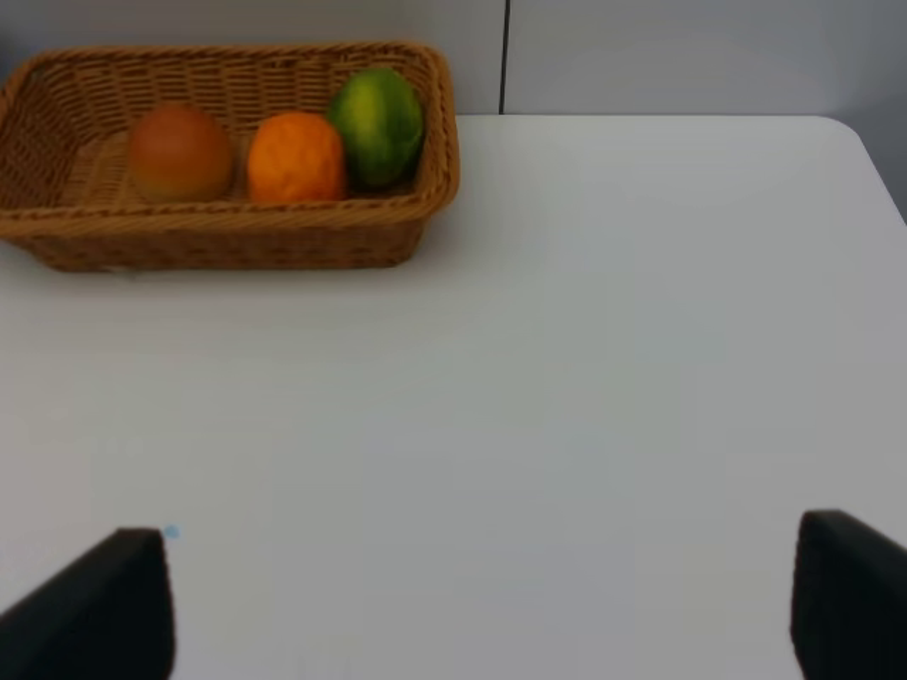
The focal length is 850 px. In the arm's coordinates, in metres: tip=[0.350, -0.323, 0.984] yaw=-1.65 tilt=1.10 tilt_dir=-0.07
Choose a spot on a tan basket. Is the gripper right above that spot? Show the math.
Tan basket: pixel (226, 234)
Where the gripper would land: below the picture
Error right in the picture ≈ -0.136 m
Error up in the picture ≈ 0.315 m
Picture right, in the arm's axes = (cos(yaw), sin(yaw)) = (cos(-1.65), sin(-1.65)) = (-0.079, -0.997)
Picture up, in the arm's axes = (-sin(yaw), cos(yaw)) = (0.997, -0.079)
Move = error right · picture right + error up · picture up = -0.136 · (-0.079, -0.997) + 0.315 · (0.997, -0.079) = (0.325, 0.111) m
Goal = tip + move = (0.350, -0.323) + (0.325, 0.111) = (0.675, -0.212) m
Distance to move = √(0.325² + 0.111²) = 0.343 m
Lined up (within 0.02 m)? 0.343 ≥ 0.02, so no
